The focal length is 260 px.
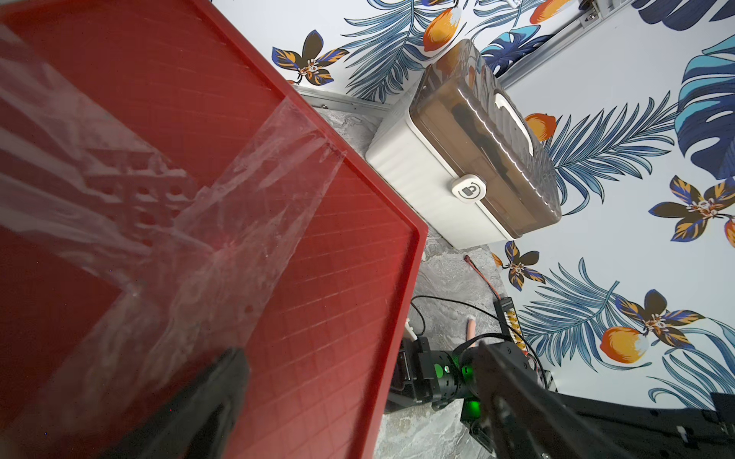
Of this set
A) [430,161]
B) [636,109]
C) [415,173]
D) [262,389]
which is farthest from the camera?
[636,109]

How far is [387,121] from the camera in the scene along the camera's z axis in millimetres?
501

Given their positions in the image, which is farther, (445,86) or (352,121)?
(352,121)

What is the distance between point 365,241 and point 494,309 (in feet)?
1.932

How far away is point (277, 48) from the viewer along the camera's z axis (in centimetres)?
39.8

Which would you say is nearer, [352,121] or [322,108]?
[322,108]

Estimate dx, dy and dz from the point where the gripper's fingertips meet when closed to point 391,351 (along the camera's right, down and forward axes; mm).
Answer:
(16, 17, 42)

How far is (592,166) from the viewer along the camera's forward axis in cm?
59.7

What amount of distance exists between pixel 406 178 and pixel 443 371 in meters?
0.305

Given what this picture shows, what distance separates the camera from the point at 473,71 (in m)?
0.390

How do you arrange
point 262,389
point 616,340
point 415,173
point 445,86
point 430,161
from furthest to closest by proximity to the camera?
1. point 616,340
2. point 415,173
3. point 430,161
4. point 445,86
5. point 262,389

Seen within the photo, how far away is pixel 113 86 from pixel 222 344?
10.7 centimetres

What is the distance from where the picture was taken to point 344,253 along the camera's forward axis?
14.6 centimetres

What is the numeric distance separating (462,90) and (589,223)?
1.678 ft

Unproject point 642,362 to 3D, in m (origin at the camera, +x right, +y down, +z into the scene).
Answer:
(0.628, 0.304, 0.574)

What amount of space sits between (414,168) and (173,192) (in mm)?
410

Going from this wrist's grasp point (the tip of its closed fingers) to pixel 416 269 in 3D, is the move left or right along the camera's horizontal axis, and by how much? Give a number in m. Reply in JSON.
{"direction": "right", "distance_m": 0.036}

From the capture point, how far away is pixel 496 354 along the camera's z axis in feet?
0.298

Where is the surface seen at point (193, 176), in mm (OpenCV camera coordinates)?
(-73, -17, 112)

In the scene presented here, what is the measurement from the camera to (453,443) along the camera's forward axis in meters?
0.421

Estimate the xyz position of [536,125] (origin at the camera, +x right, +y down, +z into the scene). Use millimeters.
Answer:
(451, -222, 661)

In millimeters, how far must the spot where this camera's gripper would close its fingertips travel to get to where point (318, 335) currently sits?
33

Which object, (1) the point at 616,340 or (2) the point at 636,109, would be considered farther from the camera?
(1) the point at 616,340

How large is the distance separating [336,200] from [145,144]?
90 millimetres

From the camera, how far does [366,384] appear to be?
4.98 inches

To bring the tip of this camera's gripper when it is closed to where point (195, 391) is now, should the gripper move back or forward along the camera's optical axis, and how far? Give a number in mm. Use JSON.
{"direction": "back", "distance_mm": 25}

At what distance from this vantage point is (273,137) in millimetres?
143
